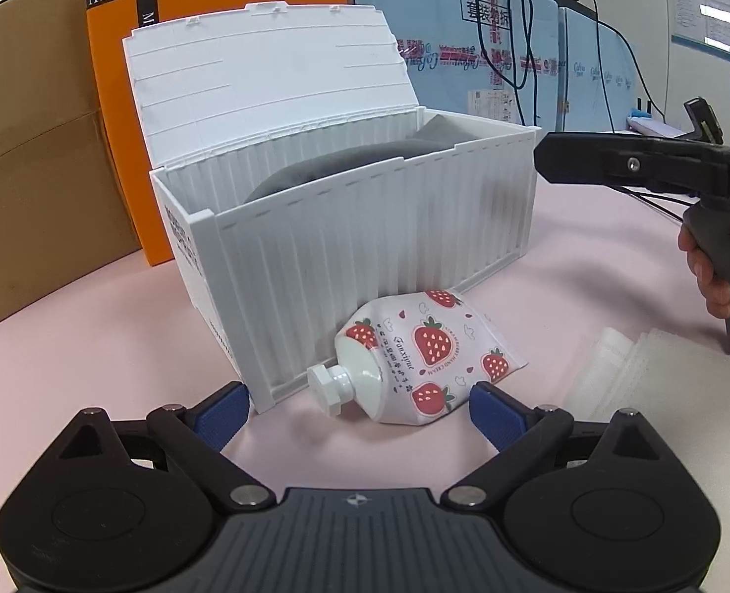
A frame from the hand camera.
**Determine whether the surface at (507,522) is positioned at a distance of less than 3 inches from the camera. True or false?**
true

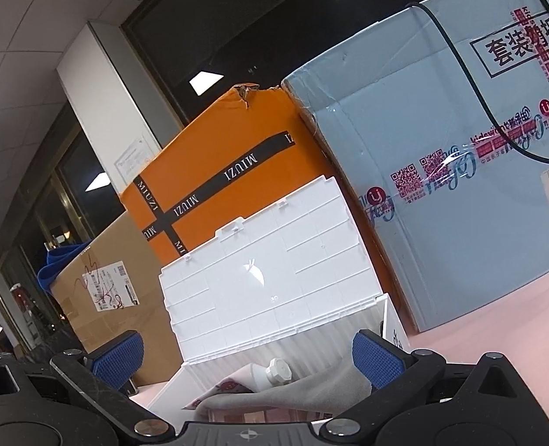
**Determine whether the surface at (39,138) is positioned at a distance of less than 200 inches from the camera. True or false?**
true

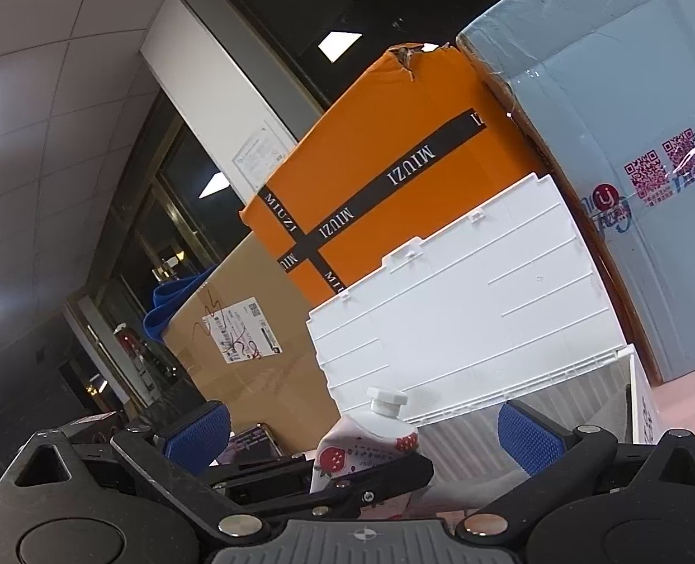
**Determine whether the surface at (107,57) is positioned at a distance of less than 160 inches from the camera. True or false?**
true

